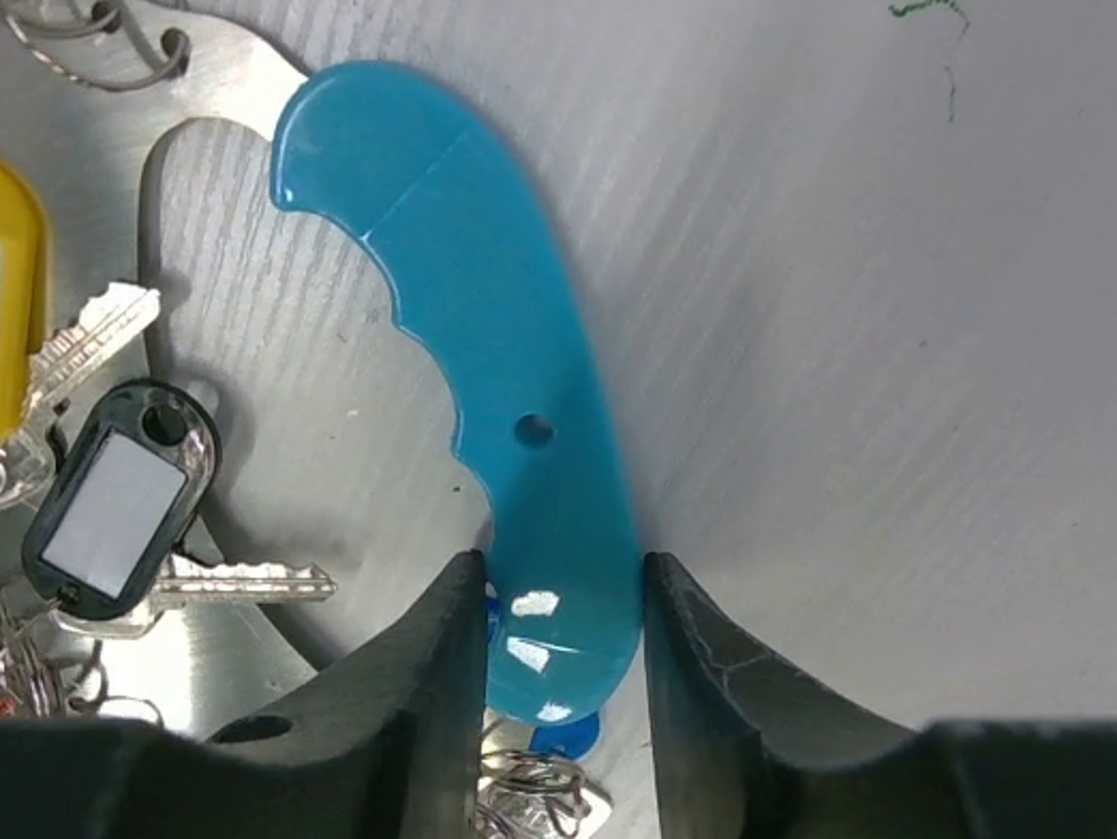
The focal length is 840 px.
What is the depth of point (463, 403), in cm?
13.1
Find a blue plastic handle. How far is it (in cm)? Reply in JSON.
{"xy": [482, 322], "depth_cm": 12.6}
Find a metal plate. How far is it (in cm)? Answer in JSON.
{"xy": [99, 187], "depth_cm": 12.4}
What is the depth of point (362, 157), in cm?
11.7
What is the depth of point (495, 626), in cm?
14.7
